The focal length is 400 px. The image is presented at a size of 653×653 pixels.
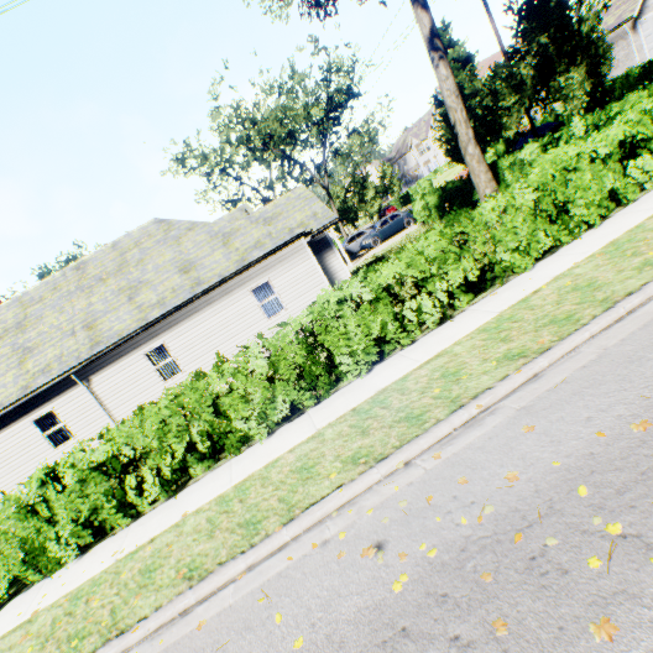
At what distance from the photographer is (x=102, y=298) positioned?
56.8 feet

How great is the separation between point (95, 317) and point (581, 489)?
18.0 metres

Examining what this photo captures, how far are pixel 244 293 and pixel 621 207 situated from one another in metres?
12.6

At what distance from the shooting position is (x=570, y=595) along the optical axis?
2673 mm

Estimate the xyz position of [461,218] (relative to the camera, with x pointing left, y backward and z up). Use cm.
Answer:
(-278, -834, 221)

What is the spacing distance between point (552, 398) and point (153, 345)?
14.9 metres

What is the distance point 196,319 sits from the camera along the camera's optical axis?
53.3 feet

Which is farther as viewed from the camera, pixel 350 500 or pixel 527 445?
pixel 350 500

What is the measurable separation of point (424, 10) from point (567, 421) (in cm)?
1553

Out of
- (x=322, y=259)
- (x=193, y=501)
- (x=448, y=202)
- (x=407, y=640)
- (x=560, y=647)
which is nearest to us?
(x=560, y=647)

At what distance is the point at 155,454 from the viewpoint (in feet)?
24.6

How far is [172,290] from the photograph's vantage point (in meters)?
16.4

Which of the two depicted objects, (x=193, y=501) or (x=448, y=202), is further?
(x=448, y=202)

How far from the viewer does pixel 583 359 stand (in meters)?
5.05

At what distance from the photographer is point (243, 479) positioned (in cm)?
666

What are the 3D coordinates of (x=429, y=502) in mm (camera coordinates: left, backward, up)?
(-1095, -4141, -1885)

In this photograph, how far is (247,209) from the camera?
30.1 m

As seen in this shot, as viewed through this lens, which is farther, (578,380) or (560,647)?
(578,380)

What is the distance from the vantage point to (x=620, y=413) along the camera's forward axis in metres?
3.93

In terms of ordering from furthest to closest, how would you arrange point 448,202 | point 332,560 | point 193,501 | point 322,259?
point 448,202 → point 322,259 → point 193,501 → point 332,560

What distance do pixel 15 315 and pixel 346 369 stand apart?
1803 cm

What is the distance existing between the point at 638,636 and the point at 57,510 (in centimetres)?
838

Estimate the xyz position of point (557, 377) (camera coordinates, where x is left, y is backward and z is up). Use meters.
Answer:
(-2.88, -4.97, -0.65)
